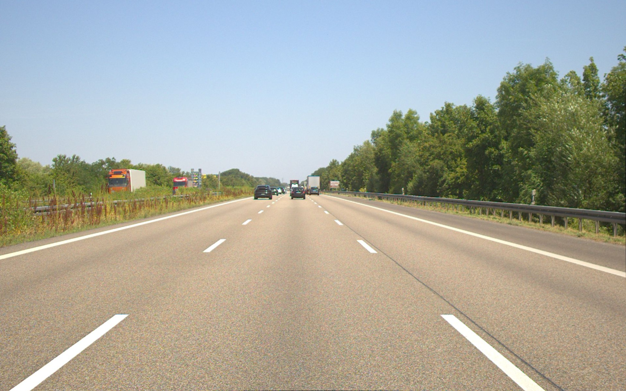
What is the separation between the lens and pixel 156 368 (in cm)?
944

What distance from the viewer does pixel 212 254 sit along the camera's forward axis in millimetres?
24678

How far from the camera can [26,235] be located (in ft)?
96.0

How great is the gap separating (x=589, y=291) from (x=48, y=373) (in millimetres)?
9776

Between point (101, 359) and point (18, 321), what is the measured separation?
9.57ft

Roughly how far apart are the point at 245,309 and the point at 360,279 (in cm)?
478

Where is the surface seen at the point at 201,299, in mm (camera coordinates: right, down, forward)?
(-1471, 1442, 14965)

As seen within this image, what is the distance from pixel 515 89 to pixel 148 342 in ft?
155

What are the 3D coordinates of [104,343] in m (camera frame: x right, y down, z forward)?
(-2.01, 1.47, 10.84)

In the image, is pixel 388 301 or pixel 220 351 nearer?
pixel 220 351

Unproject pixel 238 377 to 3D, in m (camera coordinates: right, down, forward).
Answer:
(-0.59, 1.49, 9.04)

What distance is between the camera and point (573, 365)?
9663 mm

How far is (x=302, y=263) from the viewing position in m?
22.0

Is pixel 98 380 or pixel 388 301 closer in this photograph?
pixel 98 380

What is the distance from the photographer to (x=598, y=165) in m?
44.7

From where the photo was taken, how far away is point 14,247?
26.9 m

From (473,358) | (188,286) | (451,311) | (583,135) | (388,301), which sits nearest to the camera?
(473,358)

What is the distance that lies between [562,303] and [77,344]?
6913 millimetres

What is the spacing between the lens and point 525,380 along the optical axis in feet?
29.4

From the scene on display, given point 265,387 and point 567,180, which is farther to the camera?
point 567,180

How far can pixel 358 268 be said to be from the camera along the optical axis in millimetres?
20704

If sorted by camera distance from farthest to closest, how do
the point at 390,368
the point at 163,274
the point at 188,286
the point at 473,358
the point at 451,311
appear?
the point at 163,274 > the point at 188,286 > the point at 451,311 > the point at 473,358 > the point at 390,368

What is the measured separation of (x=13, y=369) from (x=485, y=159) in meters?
67.7
